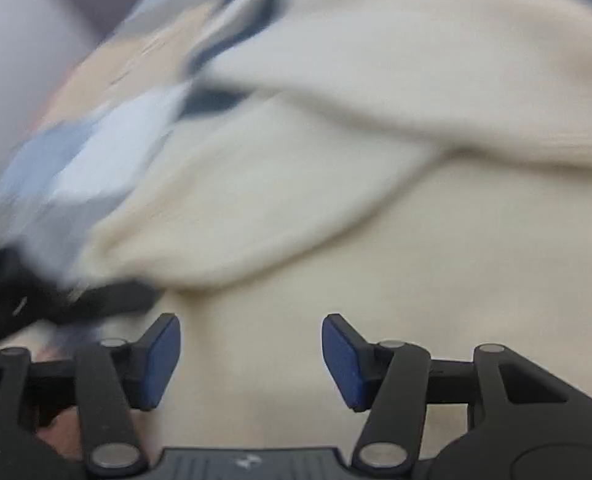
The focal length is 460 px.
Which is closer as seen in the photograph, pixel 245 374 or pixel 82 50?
pixel 245 374

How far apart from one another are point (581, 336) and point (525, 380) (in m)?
0.092

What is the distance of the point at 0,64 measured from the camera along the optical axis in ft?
5.303

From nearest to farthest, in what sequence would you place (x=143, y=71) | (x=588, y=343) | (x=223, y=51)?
(x=588, y=343) < (x=223, y=51) < (x=143, y=71)

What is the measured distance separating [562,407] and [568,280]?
120 millimetres

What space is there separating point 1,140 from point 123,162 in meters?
1.648

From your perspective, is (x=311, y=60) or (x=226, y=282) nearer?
(x=226, y=282)

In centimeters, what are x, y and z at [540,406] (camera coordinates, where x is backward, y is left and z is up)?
(-6.7, -4.2, -2.8)

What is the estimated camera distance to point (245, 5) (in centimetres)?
39.6

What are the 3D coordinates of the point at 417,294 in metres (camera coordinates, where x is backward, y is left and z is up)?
(-0.199, -0.054, -0.024)

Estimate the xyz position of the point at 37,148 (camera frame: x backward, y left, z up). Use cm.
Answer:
(-67.5, 43.1, 15.2)

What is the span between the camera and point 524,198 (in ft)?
0.645

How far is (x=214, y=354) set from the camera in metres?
0.222

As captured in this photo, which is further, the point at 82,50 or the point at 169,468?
the point at 82,50

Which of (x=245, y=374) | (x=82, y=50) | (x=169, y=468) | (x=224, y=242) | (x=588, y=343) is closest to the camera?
(x=169, y=468)

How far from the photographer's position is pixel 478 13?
244mm

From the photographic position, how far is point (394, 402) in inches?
3.00

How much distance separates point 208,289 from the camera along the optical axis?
0.801ft

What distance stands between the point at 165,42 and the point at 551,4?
58.4cm

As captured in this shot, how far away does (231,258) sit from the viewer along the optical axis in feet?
0.799

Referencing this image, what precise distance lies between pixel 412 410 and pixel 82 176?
1.666 ft

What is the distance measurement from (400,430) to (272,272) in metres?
0.173

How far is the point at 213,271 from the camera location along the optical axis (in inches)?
9.54
